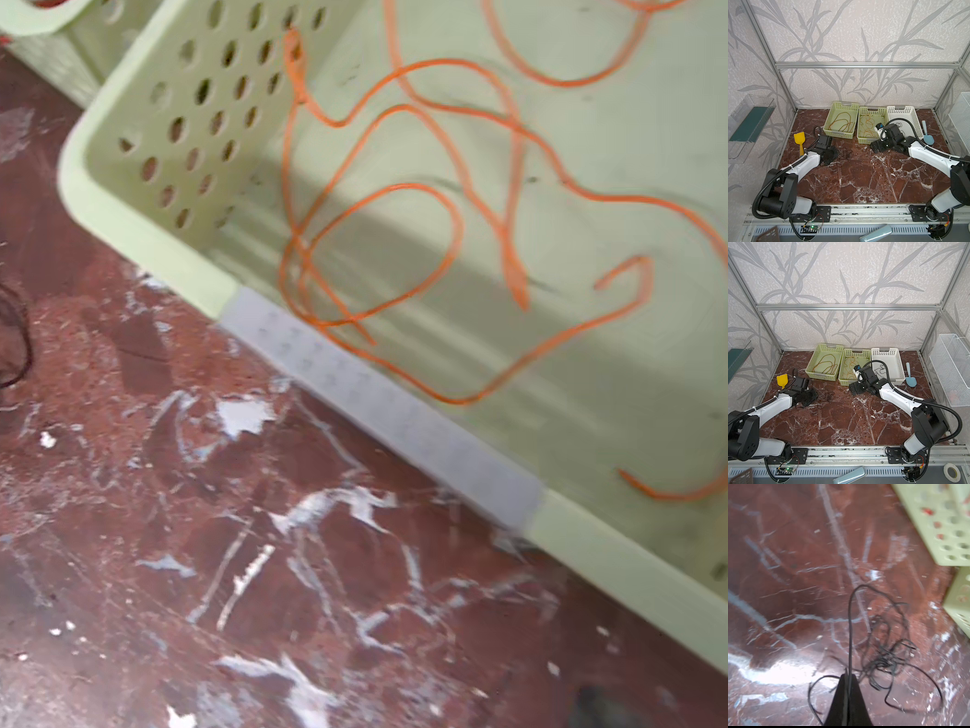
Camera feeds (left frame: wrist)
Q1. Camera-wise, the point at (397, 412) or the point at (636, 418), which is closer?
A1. point at (397, 412)

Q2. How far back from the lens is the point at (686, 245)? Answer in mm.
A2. 234

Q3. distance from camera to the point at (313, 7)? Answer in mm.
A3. 228

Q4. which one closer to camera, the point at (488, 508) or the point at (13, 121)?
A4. point at (488, 508)

